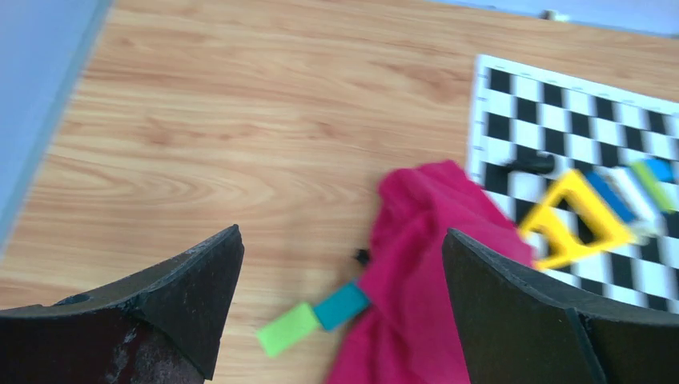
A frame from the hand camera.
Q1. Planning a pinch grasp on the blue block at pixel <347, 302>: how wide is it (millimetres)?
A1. That'd be about 26 mm.

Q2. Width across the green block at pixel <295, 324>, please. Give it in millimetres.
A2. 25 mm

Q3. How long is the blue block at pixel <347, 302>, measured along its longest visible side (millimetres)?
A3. Roughly 46 mm at its longest.

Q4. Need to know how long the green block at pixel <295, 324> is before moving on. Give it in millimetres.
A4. Around 51 mm, longest side.

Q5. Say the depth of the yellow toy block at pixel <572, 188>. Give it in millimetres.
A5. It's about 376 mm away.

